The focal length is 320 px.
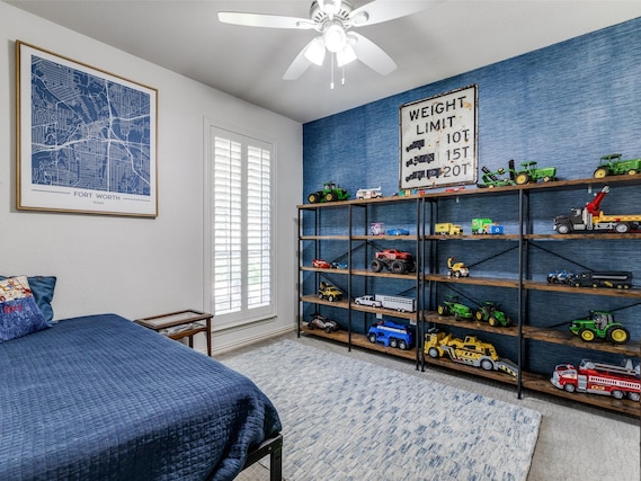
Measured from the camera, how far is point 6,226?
2.11 meters

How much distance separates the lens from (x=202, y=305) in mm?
3257

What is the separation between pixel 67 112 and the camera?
2.35 meters

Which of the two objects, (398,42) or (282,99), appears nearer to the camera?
(398,42)

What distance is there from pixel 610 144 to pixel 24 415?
366cm

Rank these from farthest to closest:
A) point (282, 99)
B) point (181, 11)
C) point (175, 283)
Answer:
point (282, 99)
point (175, 283)
point (181, 11)

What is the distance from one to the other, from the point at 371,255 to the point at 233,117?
221 centimetres

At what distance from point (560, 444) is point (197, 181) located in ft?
11.4

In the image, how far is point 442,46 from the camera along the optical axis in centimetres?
264

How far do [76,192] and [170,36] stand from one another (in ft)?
4.64

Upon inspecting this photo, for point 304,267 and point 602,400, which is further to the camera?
point 304,267

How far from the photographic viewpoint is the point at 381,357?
10.9 ft

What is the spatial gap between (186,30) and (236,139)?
4.06ft

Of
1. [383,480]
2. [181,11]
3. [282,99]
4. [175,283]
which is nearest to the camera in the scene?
[383,480]

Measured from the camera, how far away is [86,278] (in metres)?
2.47

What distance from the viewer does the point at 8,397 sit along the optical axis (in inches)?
43.3

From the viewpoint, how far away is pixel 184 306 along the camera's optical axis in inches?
122

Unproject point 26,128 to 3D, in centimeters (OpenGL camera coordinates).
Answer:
(-204, 77, -216)

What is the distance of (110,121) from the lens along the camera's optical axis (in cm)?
258

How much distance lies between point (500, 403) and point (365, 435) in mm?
1115

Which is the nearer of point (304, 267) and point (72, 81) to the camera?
point (72, 81)

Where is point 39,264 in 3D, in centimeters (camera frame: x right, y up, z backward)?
(-202, -17, -225)

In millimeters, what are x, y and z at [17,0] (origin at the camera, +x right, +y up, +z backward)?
(-2008, 1589, -2060)
